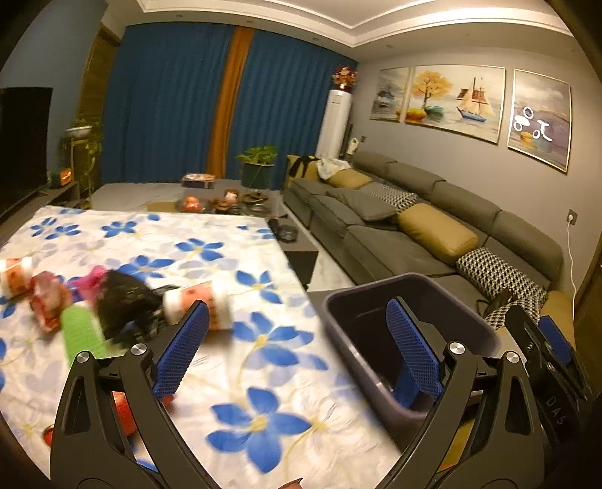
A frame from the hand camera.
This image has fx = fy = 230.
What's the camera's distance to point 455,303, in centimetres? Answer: Roughly 30.8 centimetres.
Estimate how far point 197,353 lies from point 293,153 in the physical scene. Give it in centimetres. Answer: Close to 331.7 centimetres.
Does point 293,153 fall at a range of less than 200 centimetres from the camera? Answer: No
